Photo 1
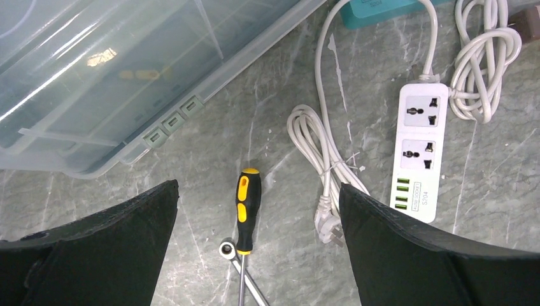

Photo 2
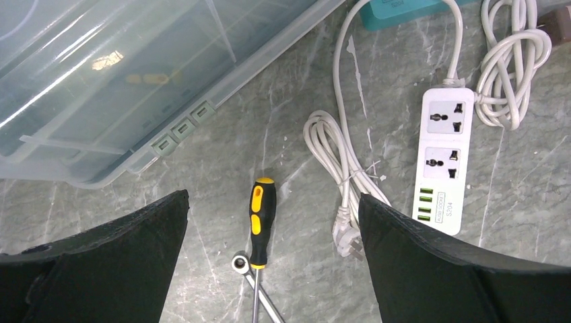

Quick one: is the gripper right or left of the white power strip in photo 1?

left

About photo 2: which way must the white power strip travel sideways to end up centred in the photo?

left

